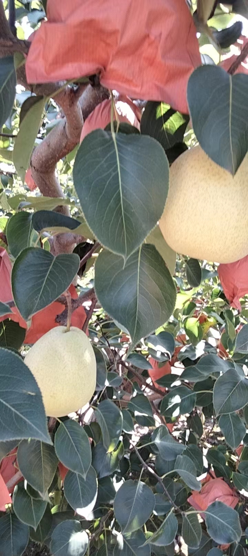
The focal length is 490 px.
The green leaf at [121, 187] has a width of 2.8 in.
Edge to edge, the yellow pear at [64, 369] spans 2.7 in.
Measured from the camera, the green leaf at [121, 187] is 14.9 in away.
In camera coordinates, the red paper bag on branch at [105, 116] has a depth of 22.1 in.
